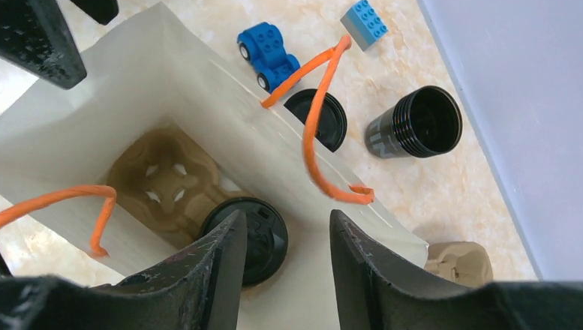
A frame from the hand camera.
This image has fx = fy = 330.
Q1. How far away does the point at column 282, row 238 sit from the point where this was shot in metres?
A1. 0.331

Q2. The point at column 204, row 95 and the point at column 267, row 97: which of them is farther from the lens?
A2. point at column 204, row 95

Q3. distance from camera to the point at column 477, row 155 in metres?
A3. 0.597

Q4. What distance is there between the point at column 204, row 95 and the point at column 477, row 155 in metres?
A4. 0.549

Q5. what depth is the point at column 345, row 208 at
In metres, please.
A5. 0.228

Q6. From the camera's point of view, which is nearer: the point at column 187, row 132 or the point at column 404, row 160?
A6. point at column 187, row 132

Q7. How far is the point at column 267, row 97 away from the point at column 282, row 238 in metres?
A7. 0.180

